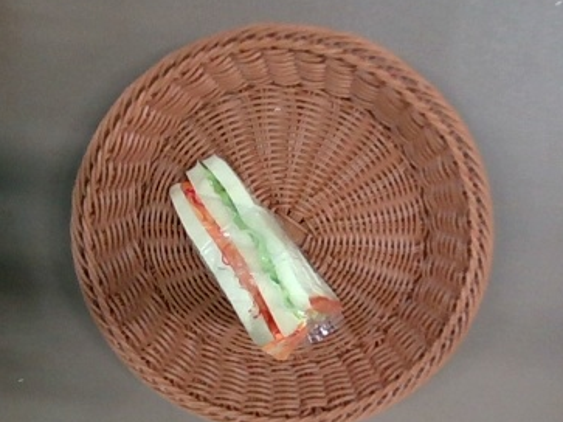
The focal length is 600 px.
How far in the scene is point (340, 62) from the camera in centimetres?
39.9

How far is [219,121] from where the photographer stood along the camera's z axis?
447 mm

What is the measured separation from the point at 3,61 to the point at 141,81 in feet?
0.421

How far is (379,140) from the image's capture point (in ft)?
1.459

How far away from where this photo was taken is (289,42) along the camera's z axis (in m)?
0.388

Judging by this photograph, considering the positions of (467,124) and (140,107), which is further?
(467,124)

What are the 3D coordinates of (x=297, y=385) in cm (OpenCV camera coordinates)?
(1.3, 14.0, 47.1)

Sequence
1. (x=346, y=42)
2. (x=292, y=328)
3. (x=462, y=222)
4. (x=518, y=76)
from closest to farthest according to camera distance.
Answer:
(x=292, y=328), (x=346, y=42), (x=462, y=222), (x=518, y=76)

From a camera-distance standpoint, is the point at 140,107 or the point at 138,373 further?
the point at 138,373

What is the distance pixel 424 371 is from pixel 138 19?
0.329 meters

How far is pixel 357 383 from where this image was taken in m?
0.456

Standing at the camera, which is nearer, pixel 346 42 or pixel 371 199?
pixel 346 42

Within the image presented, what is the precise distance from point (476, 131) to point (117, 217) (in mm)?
274

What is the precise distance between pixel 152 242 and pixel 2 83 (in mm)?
160

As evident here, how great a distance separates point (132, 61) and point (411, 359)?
0.301 metres

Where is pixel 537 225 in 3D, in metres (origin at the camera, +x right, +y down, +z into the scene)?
(0.200, 0.012, 0.465)

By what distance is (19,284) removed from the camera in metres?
0.490

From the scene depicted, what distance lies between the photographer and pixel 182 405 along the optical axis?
44.9cm

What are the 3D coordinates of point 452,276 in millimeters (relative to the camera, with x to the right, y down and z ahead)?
(124, 48, 432)

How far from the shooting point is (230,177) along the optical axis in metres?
0.422

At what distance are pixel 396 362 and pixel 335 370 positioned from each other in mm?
51

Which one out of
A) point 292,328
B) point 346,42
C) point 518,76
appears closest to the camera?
point 292,328

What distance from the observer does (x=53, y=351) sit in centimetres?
50.2
